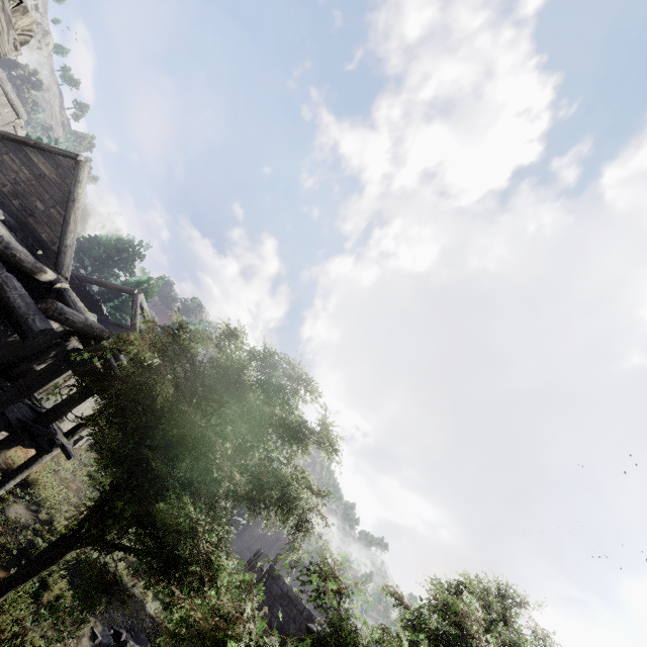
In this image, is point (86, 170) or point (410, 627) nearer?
point (410, 627)

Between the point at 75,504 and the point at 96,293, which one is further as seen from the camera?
the point at 96,293

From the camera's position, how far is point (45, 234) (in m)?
10.5

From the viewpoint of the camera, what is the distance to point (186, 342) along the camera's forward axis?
31.6ft

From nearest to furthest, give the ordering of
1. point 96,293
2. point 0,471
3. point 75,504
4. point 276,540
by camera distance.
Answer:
point 0,471 < point 75,504 < point 96,293 < point 276,540

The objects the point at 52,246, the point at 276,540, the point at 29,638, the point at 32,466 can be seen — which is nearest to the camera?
the point at 29,638

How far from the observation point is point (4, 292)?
7129 mm

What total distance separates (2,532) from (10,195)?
419 inches

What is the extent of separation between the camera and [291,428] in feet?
28.7

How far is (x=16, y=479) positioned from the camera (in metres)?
11.0

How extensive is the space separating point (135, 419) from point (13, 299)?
12.3 ft

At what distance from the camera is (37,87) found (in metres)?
55.4

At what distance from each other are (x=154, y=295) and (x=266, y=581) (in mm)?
24341

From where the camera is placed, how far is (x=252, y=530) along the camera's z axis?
39938 mm

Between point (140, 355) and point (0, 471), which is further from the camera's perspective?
point (0, 471)

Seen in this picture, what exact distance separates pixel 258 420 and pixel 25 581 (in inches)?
242

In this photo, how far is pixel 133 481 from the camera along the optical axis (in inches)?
254

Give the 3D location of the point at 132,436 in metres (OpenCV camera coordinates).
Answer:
(-3.87, 2.29, 6.57)

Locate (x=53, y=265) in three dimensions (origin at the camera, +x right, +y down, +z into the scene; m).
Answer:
(-8.44, -1.81, 10.09)

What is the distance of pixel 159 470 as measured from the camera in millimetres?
6867

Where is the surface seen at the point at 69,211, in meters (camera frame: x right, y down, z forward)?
(-8.66, -3.80, 11.02)

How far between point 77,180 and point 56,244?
9.48 ft

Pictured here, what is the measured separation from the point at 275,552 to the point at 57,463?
3344cm
